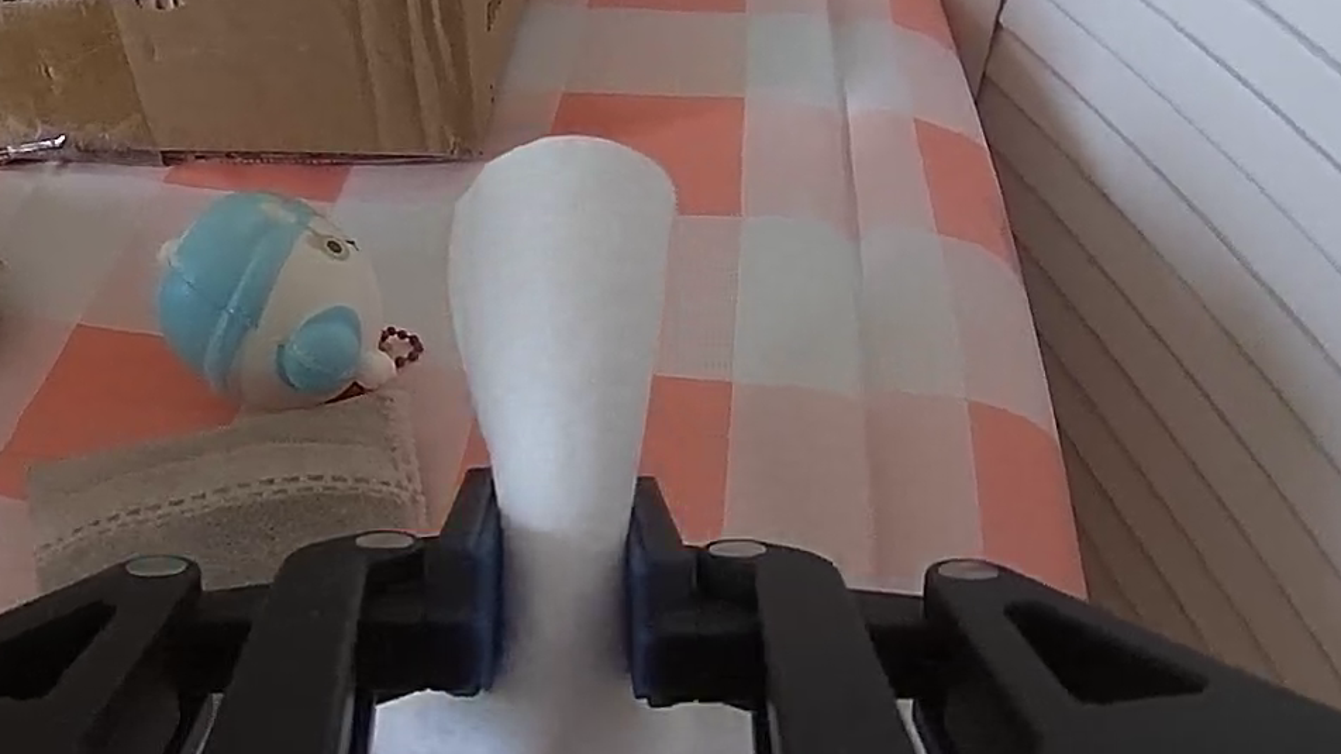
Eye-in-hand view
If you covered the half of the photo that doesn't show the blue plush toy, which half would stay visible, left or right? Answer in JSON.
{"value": "left"}
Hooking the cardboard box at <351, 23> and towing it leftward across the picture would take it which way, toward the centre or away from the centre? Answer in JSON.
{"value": "away from the centre"}
